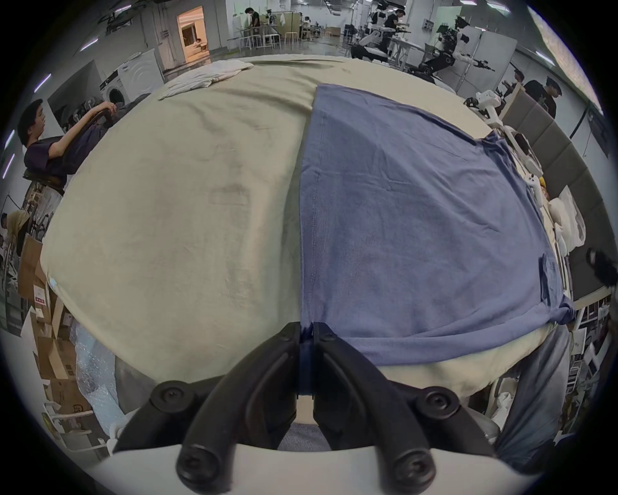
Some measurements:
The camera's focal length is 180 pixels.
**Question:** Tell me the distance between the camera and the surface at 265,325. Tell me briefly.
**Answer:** Maybe 12.6 cm.

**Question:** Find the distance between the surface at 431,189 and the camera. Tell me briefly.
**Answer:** Depth: 18.0 cm.

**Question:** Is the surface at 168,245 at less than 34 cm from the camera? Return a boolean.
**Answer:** True

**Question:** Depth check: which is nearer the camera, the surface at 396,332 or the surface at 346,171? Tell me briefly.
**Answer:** Going with the surface at 396,332.

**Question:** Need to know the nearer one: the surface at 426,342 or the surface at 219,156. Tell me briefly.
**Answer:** The surface at 426,342 is in front.

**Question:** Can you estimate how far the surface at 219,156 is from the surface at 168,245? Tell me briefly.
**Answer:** roughly 12.2 cm

